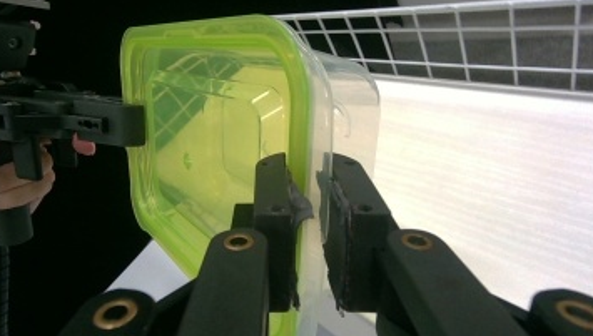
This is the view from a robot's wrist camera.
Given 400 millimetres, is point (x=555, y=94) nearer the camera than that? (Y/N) Y
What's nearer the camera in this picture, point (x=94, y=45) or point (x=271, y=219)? Point (x=271, y=219) is nearer.
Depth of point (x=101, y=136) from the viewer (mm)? Close to 198 millimetres.
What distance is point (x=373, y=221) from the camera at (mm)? 75 millimetres.
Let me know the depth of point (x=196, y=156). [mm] Somewhere near 191 millimetres.
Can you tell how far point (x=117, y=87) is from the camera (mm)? Depth: 1067 millimetres.
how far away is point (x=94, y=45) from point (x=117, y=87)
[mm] Straight line: 132 millimetres.
